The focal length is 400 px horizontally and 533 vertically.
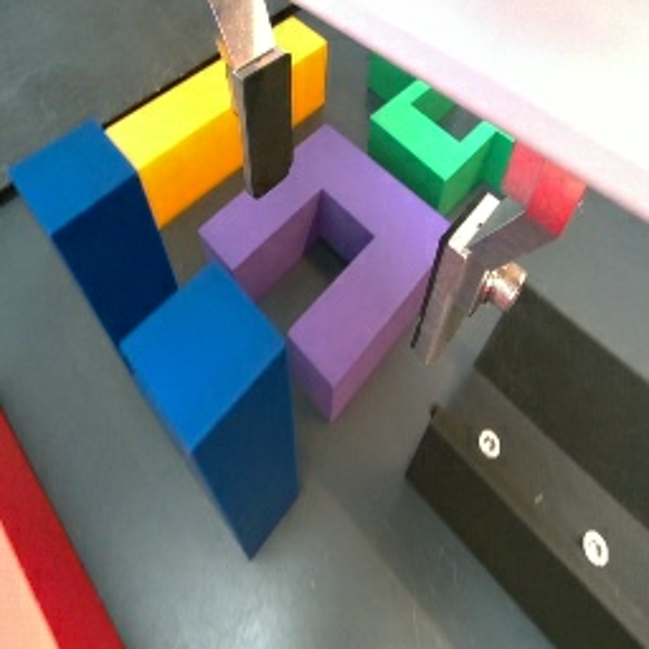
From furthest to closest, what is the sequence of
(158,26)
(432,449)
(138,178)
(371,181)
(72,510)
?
(158,26) → (371,181) → (72,510) → (432,449) → (138,178)

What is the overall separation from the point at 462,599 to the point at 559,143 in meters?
0.15

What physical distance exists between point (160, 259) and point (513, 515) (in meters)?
0.14

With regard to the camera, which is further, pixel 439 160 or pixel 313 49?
pixel 313 49

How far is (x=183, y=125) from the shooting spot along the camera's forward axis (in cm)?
23.7

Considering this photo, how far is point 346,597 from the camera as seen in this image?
0.17 meters

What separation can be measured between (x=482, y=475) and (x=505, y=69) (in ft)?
0.35

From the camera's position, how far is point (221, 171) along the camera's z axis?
0.876 feet

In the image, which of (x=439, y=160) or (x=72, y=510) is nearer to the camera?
(x=72, y=510)

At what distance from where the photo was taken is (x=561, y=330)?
7.18 inches

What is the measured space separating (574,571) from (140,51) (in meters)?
0.34

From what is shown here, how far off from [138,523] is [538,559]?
16.2 centimetres

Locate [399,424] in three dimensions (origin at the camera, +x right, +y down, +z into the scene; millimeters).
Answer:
(41, 36, 198)

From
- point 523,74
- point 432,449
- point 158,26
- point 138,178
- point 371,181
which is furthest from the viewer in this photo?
point 158,26

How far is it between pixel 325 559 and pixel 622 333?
19.2 centimetres

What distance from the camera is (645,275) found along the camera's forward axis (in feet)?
0.79

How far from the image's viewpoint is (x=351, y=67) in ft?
1.09

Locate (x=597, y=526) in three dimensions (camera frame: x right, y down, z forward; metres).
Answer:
(0.123, 0.065, 0.172)

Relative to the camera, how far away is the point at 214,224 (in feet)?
0.70

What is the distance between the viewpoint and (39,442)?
0.19 meters

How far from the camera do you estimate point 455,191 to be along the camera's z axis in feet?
0.82

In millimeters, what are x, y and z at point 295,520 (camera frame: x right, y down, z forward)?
(-10, 65, 178)
